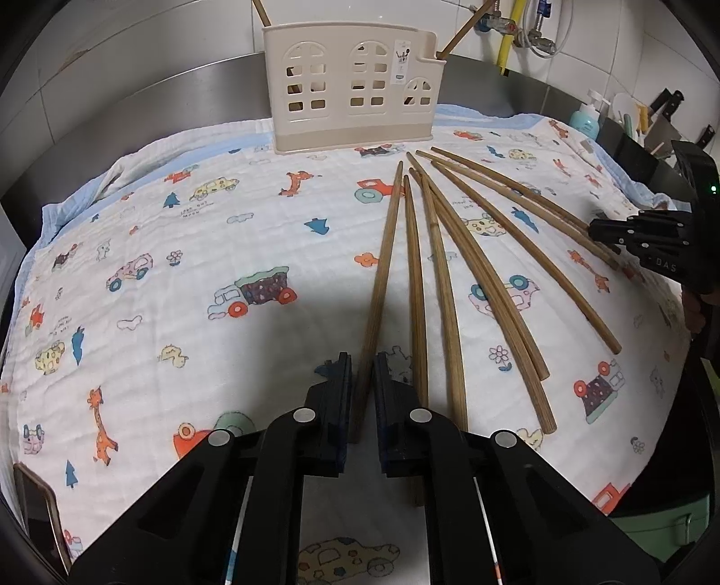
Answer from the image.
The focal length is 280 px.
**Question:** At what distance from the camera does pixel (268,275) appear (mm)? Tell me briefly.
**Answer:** Its depth is about 161 mm.

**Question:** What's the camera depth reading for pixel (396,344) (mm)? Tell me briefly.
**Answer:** Depth: 139 mm.

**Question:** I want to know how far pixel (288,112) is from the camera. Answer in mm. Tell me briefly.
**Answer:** I'd say 226 mm.

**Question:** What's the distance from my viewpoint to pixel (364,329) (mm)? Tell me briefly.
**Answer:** 143 mm, roughly.

